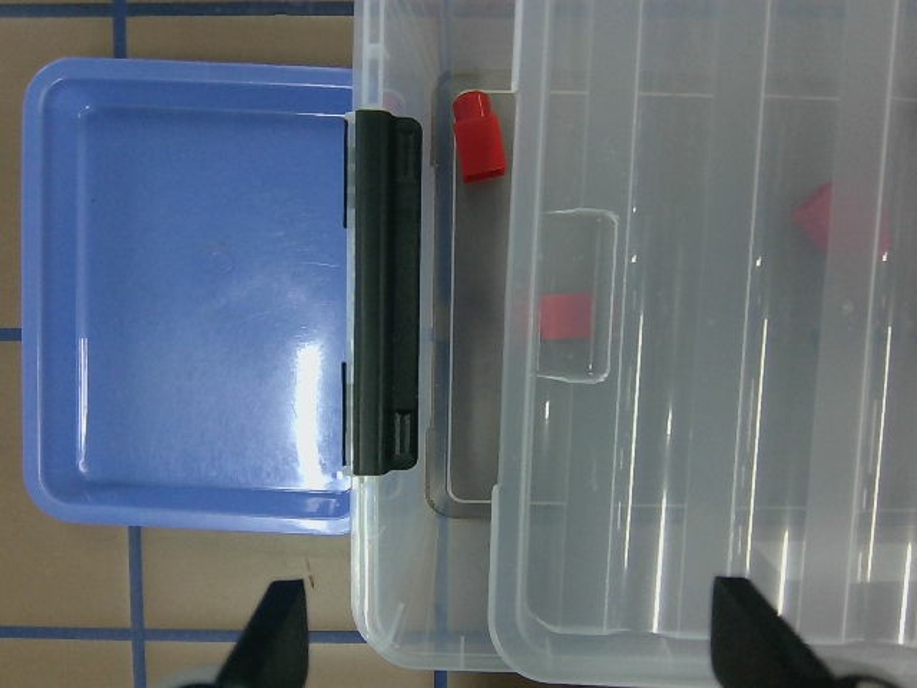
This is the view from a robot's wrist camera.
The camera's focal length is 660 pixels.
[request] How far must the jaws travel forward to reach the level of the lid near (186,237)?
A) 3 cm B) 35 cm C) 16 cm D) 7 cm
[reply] B)
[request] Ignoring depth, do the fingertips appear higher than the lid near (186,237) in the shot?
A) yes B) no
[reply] B)
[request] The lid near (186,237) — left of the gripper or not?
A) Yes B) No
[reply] A)
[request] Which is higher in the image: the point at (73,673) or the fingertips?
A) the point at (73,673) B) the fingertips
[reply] B)
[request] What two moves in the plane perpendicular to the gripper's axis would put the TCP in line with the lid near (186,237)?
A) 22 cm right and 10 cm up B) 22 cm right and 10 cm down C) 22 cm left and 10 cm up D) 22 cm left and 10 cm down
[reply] C)
